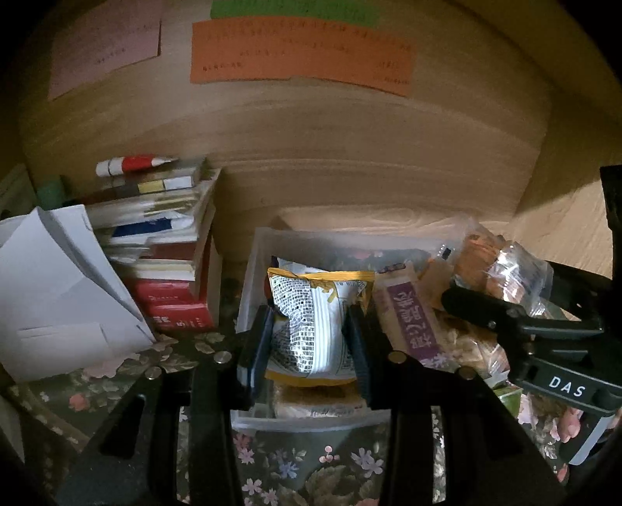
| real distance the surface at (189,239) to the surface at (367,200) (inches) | 8.1 |
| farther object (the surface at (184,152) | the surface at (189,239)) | surface at (184,152) |
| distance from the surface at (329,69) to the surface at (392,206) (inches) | 7.0 |
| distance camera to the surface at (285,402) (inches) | 4.7 |
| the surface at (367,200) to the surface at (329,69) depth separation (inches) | 4.2 |
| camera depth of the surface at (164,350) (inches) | 6.1 |
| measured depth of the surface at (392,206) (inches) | 11.2 |
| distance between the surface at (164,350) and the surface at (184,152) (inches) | 6.9 |
